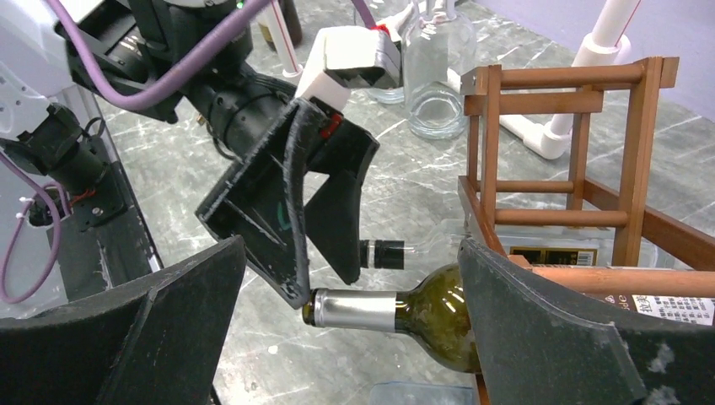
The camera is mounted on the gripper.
Turned upside down by a half turn, would the image show the rack near x=624, y=214 in its left half?
A. yes B. no
-> A
If the gripper swept sideways toward the wine bottle near x=423, y=312, which of its sides, left or right, would the gripper reach first, as seen from the camera?
A. right B. left
-> B
Suppose the right side of the image were blacked out. Would the part of the rack near x=624, y=214 be hidden?
A. no B. yes
-> B
